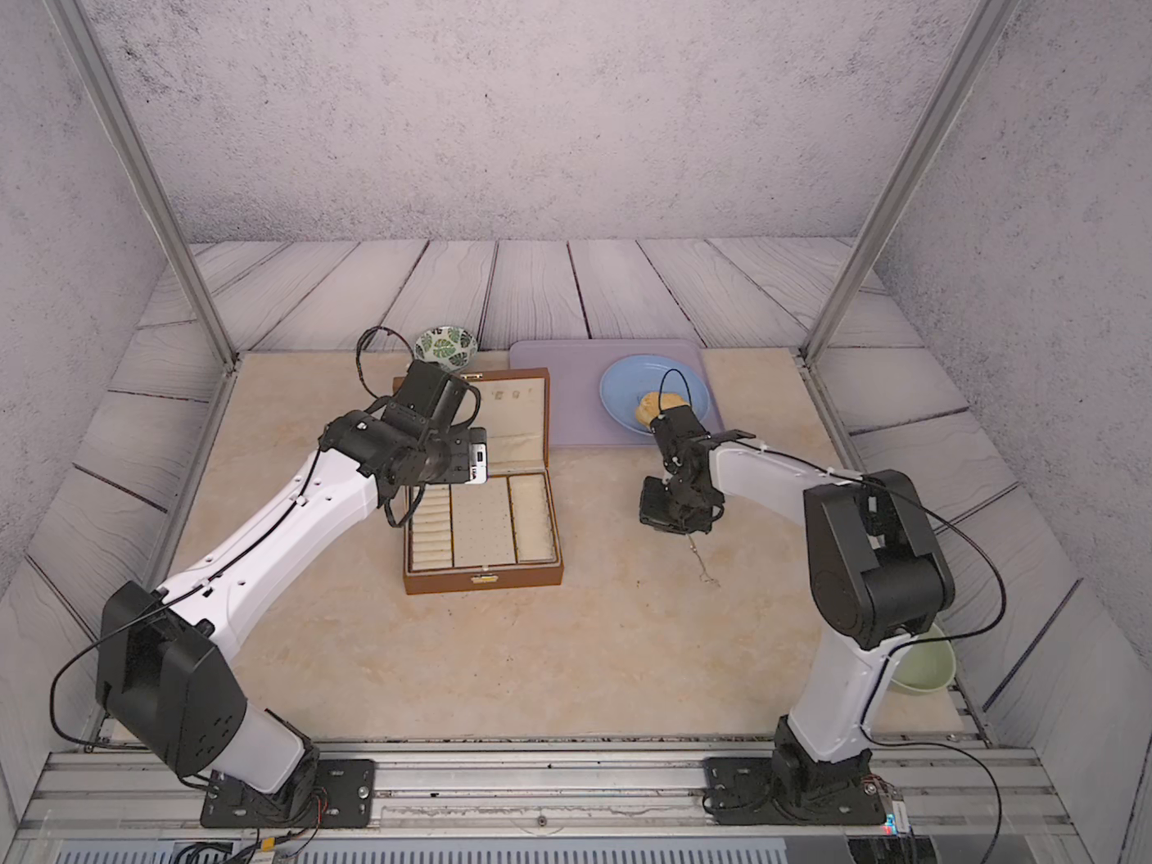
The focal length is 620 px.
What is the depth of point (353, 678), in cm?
84.5
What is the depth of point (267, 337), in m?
1.252
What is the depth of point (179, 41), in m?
0.839
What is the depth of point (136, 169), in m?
0.941
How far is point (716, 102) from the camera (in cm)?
90.4
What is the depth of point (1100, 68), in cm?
68.0
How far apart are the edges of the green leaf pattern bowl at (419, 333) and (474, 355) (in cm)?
11.7
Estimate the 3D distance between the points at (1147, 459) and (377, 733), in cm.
91.4
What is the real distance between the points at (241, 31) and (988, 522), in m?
1.215
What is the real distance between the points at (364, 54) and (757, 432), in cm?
88.4
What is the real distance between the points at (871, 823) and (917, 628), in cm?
36.4
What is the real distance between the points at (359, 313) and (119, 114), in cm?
48.8
